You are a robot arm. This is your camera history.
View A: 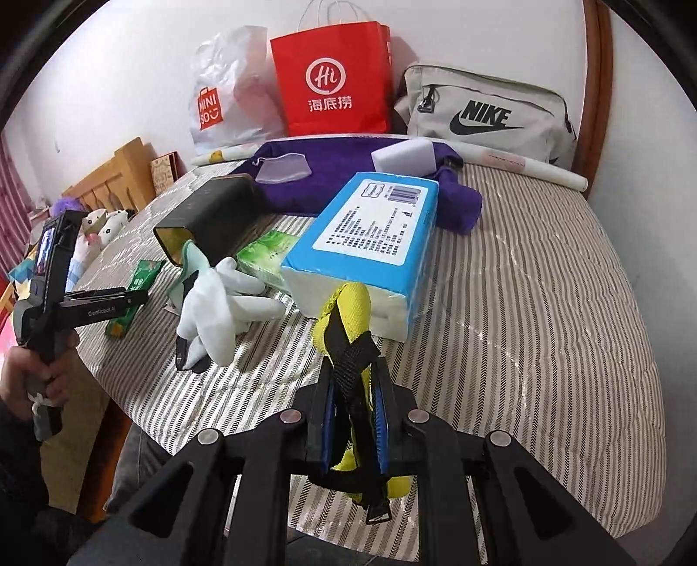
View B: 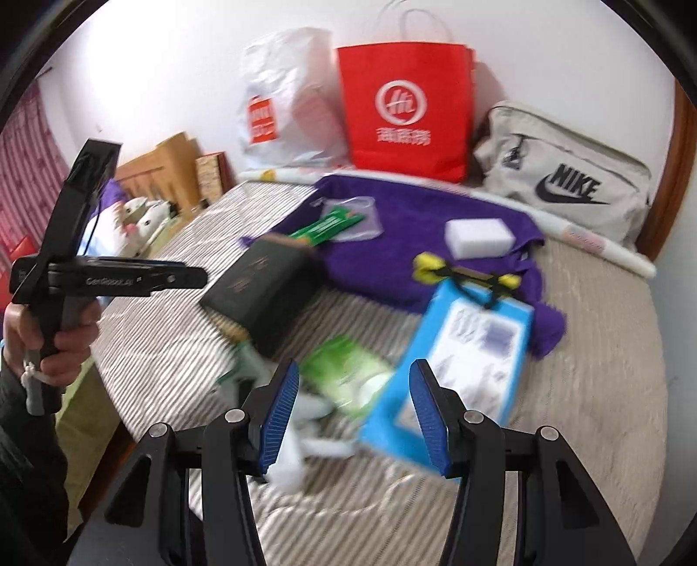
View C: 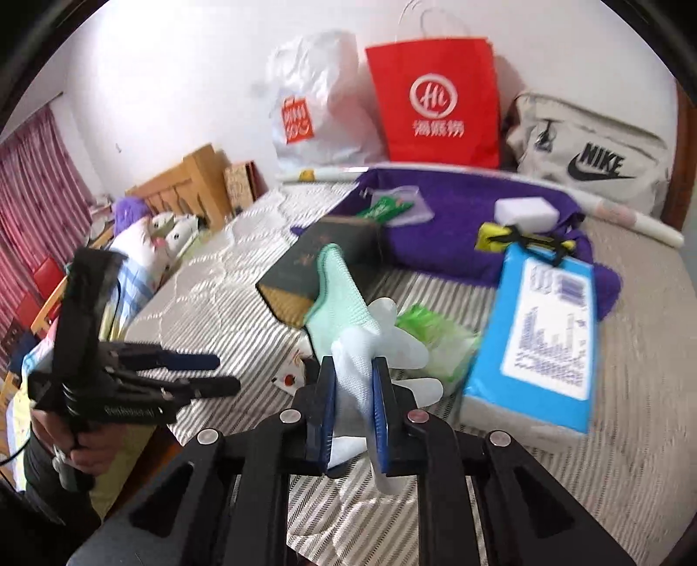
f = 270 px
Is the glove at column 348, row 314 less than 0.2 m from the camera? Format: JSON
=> {"estimate": true}
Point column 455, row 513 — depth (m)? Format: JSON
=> {"estimate_m": 0.04}
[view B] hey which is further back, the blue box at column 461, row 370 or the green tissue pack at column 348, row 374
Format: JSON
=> {"estimate": "green tissue pack"}
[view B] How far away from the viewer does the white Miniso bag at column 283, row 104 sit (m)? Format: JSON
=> {"estimate_m": 0.40}
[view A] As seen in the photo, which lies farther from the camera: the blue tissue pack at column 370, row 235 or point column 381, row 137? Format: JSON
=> {"estimate": "point column 381, row 137"}
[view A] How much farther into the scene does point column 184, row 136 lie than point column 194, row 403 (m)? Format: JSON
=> {"estimate_m": 0.50}
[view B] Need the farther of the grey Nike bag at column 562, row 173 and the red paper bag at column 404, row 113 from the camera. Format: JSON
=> {"estimate": "red paper bag"}
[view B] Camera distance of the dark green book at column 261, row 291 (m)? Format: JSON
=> {"estimate_m": 0.24}
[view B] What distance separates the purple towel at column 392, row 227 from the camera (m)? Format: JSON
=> {"estimate_m": 0.38}
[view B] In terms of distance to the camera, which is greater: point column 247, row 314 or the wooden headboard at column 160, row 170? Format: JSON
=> {"estimate": "wooden headboard at column 160, row 170"}
